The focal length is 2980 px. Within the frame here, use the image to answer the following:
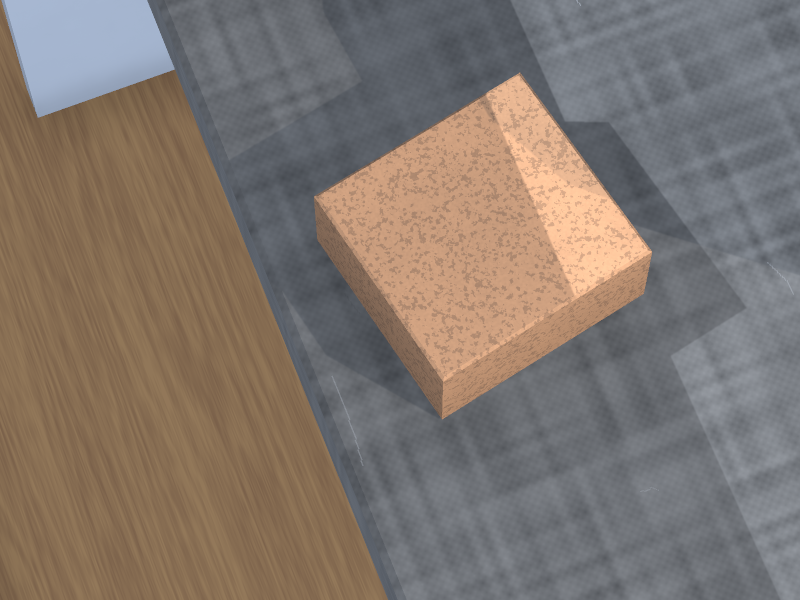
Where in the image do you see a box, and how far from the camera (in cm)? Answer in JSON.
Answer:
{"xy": [481, 244], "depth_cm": 76.0}

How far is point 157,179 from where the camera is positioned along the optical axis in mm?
1744

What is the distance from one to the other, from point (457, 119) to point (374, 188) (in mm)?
29

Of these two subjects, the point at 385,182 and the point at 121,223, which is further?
the point at 121,223

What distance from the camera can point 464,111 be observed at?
0.77 metres

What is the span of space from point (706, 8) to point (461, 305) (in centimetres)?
12.5

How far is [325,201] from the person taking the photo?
76.5cm

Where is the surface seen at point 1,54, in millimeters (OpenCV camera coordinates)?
(-237, -146, 1773)

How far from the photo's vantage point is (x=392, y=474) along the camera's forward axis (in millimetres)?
771

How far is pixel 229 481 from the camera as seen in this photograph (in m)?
1.68

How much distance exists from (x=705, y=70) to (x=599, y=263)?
0.08 meters

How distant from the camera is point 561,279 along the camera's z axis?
2.483 ft

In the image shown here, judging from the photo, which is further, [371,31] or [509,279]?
[371,31]

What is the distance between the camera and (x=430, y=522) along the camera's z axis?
0.77m

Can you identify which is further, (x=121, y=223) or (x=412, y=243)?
(x=121, y=223)

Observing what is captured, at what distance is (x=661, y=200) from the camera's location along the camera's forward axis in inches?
31.44

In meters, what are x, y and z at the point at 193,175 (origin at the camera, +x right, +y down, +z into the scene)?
(-0.121, -0.073, 1.745)

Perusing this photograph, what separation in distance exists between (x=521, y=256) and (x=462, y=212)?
0.063 ft
